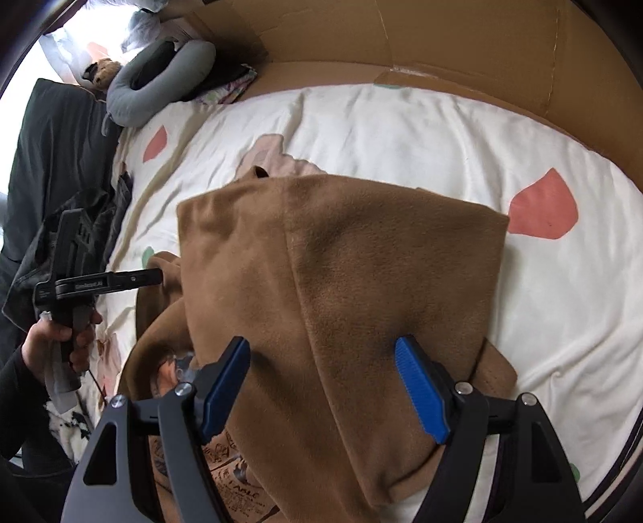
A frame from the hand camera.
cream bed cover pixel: (422, 131)
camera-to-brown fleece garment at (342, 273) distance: 4.4 in
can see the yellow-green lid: no
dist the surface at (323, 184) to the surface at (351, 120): 6.2 in
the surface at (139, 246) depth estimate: 13.0 in
